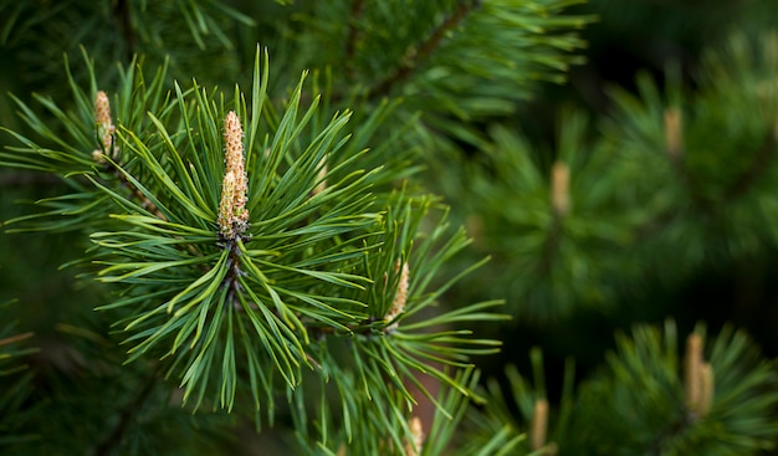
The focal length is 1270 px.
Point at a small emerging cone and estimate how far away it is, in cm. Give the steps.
Location: (234, 182)
Endpoints: (233, 111), (233, 240)
Size in pixels = 240 - 111 = 129 px
Physical size ≈ 4.2 cm
Depth = focal length * physical size / size in pixels = 1270 * 4.2 / 129 = 41.3 cm
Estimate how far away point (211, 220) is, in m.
0.418
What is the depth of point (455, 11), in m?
0.528
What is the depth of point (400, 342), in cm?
46.0
